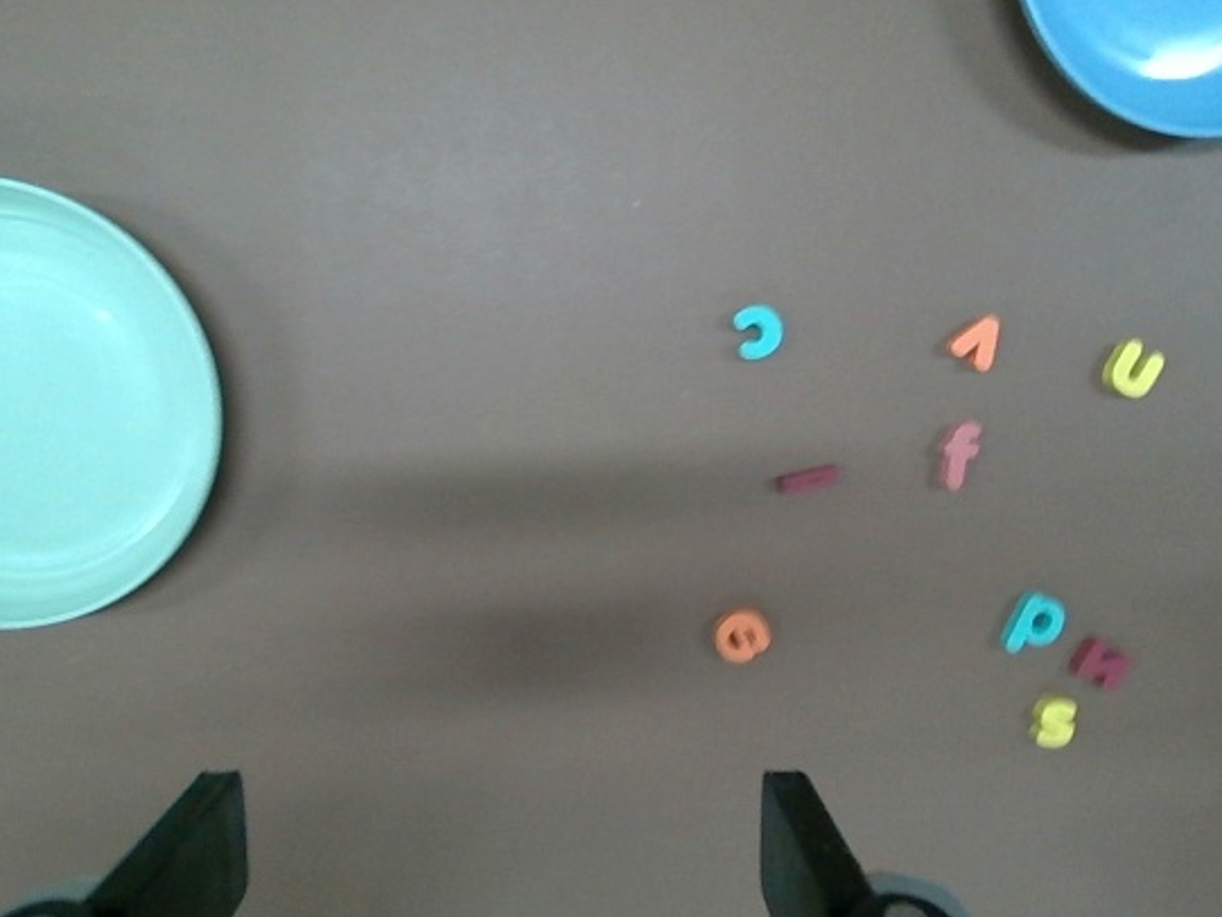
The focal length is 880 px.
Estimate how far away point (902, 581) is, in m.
0.447
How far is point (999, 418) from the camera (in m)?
0.438
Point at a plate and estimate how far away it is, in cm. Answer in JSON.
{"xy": [28, 403], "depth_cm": 39.7}
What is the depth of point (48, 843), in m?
0.433
